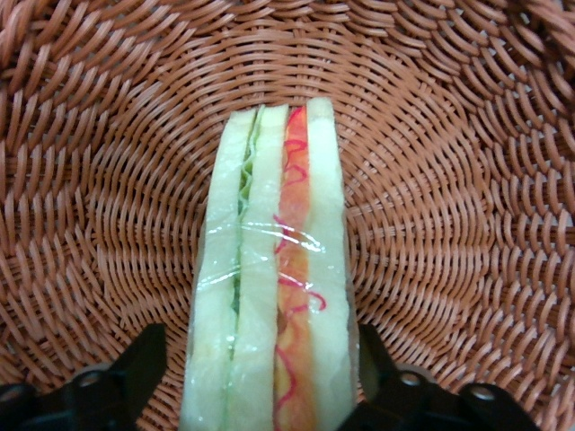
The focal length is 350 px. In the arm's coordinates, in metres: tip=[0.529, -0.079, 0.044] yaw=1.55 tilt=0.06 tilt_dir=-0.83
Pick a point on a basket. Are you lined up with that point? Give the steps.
Basket: at (468, 180)
Where the gripper would land: (270, 302)
Gap right in the image ~ 0.102 m
Gap up in the image ~ 0.067 m
Image right, in the arm's axes = (cos(yaw), sin(yaw)) = (cos(1.55), sin(1.55)) = (0.021, 1.000)
Image up, in the arm's axes = (-sin(yaw), cos(yaw)) = (-1.000, 0.021)
Move = gap right * image right + gap up * image up = 0.102 * (0.021, 1.000) + 0.067 * (-1.000, 0.021) = (-0.065, 0.103) m
Target = tip + move = (0.529, -0.079) + (-0.065, 0.103) = (0.464, 0.024) m
Length of the move = sqrt((-0.065)**2 + 0.103**2) = 0.122 m
Lined up (within 0.02 m)? 0.122 >= 0.02, so no
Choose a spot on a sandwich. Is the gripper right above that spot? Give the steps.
Sandwich: at (269, 296)
Where the gripper would land: (270, 302)
Gap right in the image ~ 0.009 m
Gap up in the image ~ 0.040 m
Image right, in the arm's axes = (cos(yaw), sin(yaw)) = (cos(1.55), sin(1.55)) = (0.021, 1.000)
Image up, in the arm's axes = (-sin(yaw), cos(yaw)) = (-1.000, 0.021)
Move = gap right * image right + gap up * image up = 0.009 * (0.021, 1.000) + 0.040 * (-1.000, 0.021) = (-0.040, 0.010) m
Target = tip + move = (0.529, -0.079) + (-0.040, 0.010) = (0.489, -0.069) m
Length of the move = sqrt((-0.040)**2 + 0.010**2) = 0.041 m
Lined up (within 0.02 m)? 0.041 >= 0.02, so no
